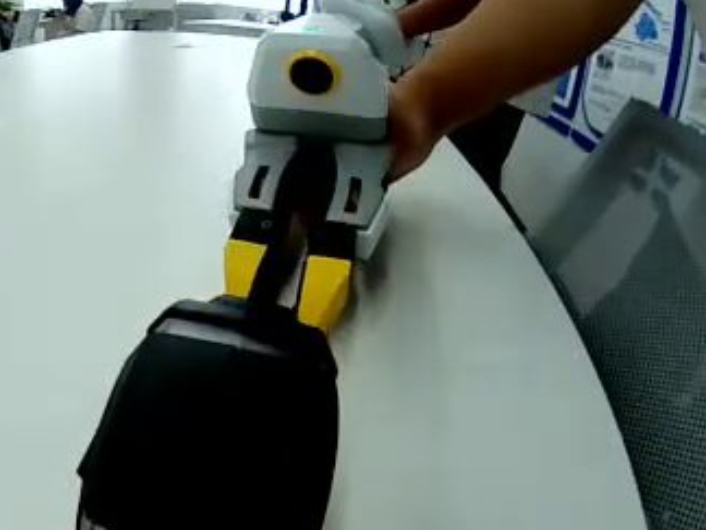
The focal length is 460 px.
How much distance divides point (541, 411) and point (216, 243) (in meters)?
0.21

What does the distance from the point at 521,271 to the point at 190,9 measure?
5725 millimetres

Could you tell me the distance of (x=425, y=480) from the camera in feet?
0.54

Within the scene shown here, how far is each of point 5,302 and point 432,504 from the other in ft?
0.70

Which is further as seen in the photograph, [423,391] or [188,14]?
[188,14]

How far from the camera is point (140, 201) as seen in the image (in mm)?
290

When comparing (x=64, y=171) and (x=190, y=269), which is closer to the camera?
(x=190, y=269)

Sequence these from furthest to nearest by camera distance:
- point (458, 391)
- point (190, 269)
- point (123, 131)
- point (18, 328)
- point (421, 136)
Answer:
point (123, 131), point (421, 136), point (190, 269), point (458, 391), point (18, 328)

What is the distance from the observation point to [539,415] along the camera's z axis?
8.57 inches

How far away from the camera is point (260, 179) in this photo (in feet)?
0.81

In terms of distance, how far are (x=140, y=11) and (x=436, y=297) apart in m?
6.01

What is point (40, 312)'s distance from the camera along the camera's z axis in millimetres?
176

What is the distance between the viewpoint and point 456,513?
156 mm

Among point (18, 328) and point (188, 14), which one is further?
point (188, 14)

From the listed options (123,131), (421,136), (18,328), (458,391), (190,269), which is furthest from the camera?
(123,131)

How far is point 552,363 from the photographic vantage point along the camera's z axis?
26.2cm

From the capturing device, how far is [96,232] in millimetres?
244

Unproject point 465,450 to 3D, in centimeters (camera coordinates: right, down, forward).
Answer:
(5.3, 7.6, 18.4)

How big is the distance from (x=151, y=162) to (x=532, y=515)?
363 mm

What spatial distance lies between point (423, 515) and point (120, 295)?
17.0 cm

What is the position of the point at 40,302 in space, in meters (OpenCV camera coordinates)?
(-0.148, 0.014, 0.182)

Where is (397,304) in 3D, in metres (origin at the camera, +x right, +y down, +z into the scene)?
(0.026, 0.022, 0.262)

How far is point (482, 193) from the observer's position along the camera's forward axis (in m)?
0.51
